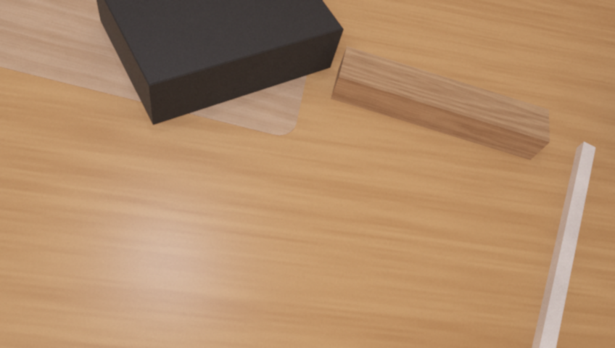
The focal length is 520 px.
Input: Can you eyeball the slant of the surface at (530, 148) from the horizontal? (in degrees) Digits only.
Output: 90
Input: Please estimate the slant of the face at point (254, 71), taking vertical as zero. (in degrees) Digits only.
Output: 0
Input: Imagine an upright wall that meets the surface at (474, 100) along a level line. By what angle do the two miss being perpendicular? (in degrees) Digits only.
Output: 0
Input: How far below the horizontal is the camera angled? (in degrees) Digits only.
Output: 58
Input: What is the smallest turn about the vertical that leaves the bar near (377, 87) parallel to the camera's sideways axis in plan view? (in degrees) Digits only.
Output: 13
